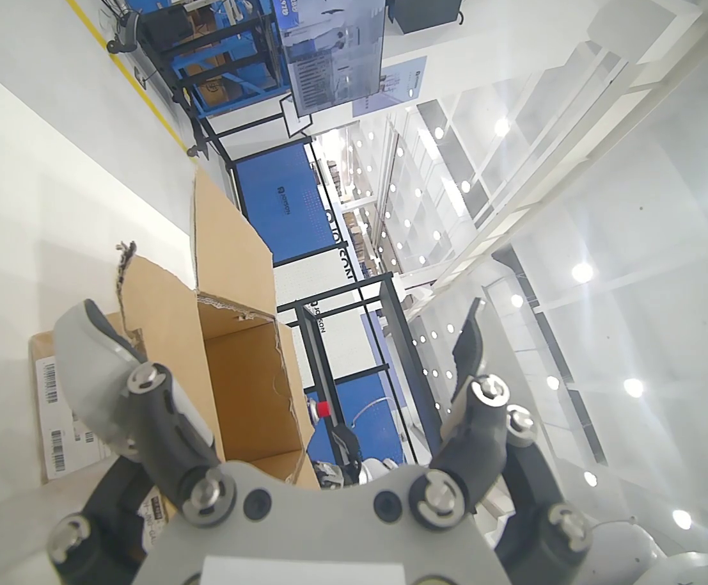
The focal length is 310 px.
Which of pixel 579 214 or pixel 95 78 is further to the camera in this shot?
pixel 579 214

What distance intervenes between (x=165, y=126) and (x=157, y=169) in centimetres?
55.6

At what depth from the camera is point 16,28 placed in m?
0.904

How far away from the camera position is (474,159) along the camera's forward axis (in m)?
5.084

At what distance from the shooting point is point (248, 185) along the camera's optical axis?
11.477 ft

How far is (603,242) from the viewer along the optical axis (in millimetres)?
4373

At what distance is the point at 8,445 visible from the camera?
18.6 centimetres

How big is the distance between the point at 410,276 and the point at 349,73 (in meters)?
3.990

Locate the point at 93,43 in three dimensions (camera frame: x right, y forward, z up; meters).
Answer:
(-1.416, 1.413, 1.367)

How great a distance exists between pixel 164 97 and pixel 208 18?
0.676 meters

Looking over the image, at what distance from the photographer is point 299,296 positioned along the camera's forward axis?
317.2 centimetres

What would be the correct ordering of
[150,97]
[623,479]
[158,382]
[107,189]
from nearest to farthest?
[158,382]
[107,189]
[150,97]
[623,479]

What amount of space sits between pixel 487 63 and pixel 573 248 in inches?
112.24

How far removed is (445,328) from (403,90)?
425.7 centimetres

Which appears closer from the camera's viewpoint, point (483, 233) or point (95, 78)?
point (95, 78)

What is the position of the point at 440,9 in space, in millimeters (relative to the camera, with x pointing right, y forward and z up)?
(864, 2888, 2766)

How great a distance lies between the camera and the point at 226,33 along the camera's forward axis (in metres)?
1.971

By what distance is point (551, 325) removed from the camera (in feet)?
16.819

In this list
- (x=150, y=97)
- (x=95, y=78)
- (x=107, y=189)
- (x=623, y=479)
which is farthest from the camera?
(x=623, y=479)

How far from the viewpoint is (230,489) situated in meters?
0.059

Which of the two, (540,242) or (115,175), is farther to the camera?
(540,242)

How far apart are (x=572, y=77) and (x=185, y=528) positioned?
5626 mm

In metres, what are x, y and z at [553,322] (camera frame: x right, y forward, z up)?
(3.182, 5.086, -0.474)
